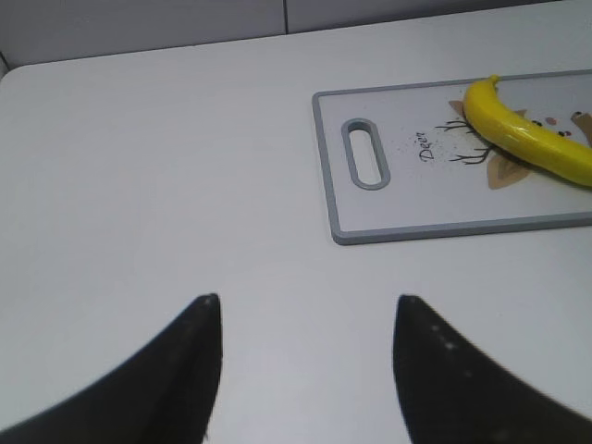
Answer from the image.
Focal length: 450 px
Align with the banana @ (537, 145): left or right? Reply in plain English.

Compared with the jaws, the banana @ (537, 145) is off to the right.

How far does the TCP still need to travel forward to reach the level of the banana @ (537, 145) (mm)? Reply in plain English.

Depth-wise, along the approach, the banana @ (537, 145) lies in front of the fingers by 333 mm.

